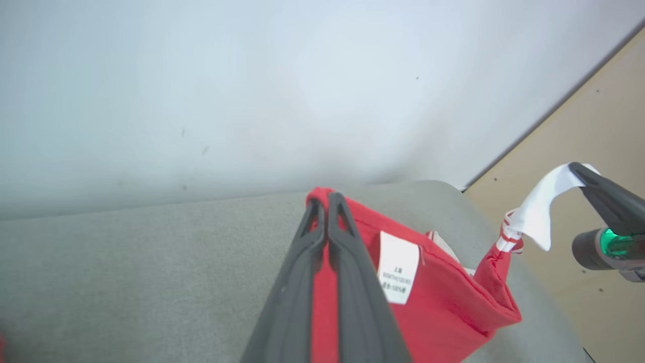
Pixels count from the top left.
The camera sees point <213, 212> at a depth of 353 mm.
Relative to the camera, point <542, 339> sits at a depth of 465 mm.
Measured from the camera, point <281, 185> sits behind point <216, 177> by 102 mm.
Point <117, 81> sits 244 mm from the camera.
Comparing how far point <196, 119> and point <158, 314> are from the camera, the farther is point <196, 119>.
